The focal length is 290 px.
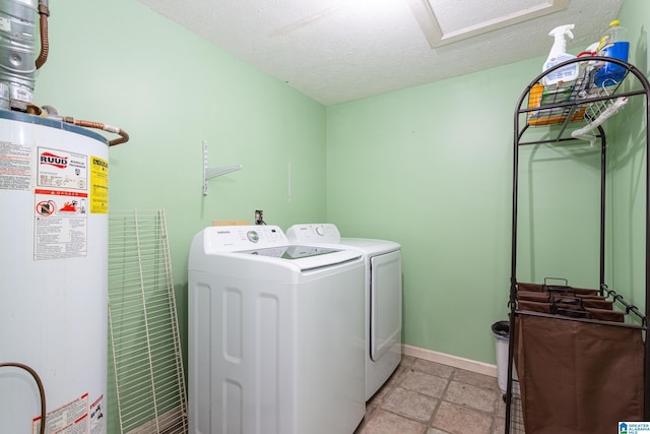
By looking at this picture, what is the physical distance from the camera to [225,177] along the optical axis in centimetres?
197

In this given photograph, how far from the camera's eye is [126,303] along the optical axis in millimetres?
1476

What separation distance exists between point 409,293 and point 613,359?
1484mm

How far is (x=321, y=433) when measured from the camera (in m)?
1.34

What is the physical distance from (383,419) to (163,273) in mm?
1577

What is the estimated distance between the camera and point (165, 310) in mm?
1636

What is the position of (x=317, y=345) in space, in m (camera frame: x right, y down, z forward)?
(-0.03, 0.58, 1.31)

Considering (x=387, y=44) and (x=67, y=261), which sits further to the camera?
(x=387, y=44)

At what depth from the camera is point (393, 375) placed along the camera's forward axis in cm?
225

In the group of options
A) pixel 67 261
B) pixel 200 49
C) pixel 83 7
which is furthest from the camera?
pixel 200 49

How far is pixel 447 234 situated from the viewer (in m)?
2.39

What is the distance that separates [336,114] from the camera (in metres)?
2.96

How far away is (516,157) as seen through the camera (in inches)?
56.2

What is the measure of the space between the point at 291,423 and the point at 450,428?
1063 mm

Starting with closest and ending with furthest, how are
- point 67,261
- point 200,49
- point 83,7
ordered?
point 67,261 < point 83,7 < point 200,49

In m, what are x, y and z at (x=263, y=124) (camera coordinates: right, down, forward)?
(-0.49, -0.73, 2.28)

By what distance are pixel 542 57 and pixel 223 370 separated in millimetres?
2828

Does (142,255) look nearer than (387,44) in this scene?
Yes

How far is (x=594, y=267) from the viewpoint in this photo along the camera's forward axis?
6.26 feet

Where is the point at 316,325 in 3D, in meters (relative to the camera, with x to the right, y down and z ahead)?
(-0.04, 0.49, 1.30)

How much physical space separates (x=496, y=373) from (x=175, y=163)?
106 inches

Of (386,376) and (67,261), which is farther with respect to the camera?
(386,376)

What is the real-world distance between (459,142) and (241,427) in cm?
239
